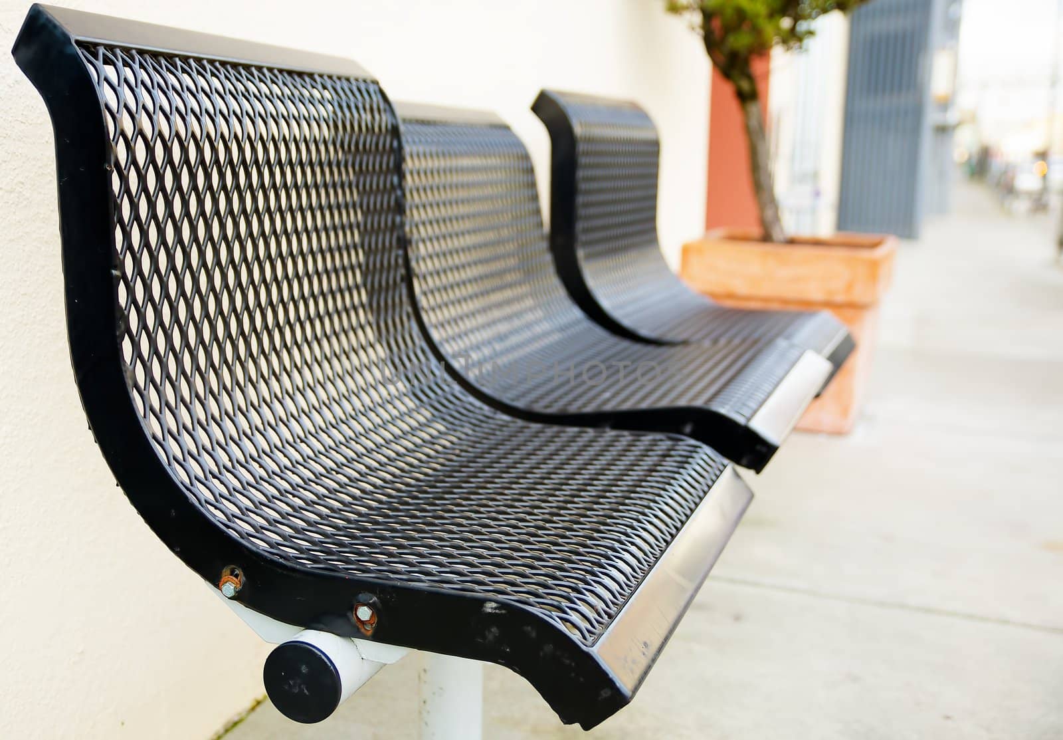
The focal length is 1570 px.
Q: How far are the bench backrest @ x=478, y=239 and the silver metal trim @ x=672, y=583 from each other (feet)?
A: 2.6 feet.
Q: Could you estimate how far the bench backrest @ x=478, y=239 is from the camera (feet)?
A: 7.1 feet.
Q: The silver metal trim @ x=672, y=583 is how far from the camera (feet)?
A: 4.9 feet.
